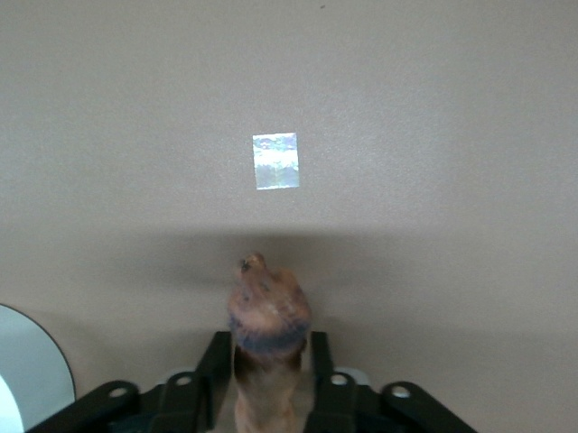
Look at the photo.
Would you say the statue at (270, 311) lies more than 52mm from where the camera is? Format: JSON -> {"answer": true}
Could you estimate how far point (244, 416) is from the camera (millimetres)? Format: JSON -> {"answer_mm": 150}
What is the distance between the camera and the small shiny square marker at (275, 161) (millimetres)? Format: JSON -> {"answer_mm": 189}
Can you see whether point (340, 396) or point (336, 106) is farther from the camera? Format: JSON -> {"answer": "point (336, 106)"}
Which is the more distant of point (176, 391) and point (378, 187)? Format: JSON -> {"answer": "point (378, 187)"}
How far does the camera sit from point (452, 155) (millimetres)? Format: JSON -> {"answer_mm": 189}
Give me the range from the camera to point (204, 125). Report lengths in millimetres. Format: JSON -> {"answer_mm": 188}
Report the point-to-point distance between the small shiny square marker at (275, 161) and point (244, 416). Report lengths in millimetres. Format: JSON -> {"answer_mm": 123}
